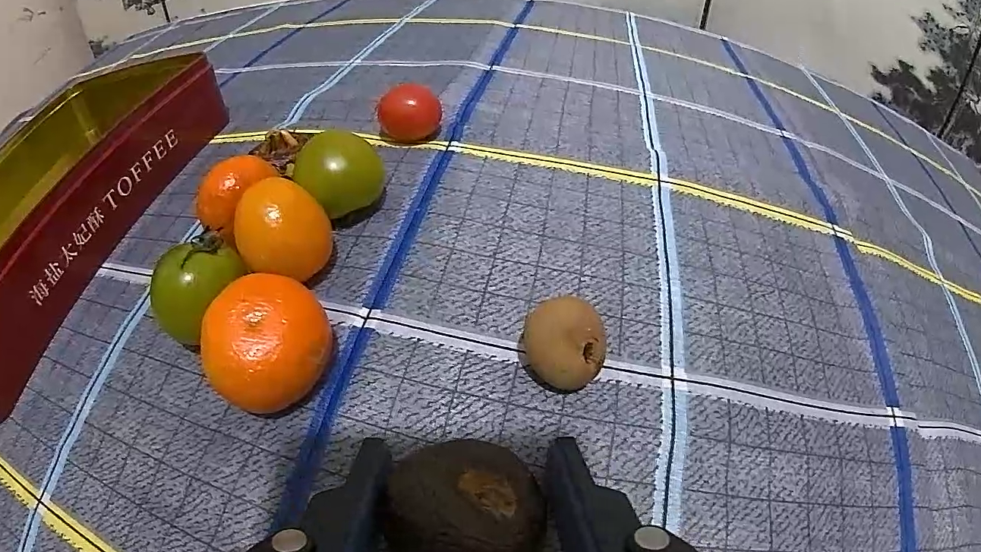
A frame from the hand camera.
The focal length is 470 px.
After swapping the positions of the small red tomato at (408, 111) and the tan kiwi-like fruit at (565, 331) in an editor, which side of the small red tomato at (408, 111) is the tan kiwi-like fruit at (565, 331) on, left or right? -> left
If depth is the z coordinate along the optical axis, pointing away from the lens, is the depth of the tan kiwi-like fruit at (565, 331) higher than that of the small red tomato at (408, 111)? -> no
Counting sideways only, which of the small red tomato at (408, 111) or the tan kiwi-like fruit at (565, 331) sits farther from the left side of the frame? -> the tan kiwi-like fruit
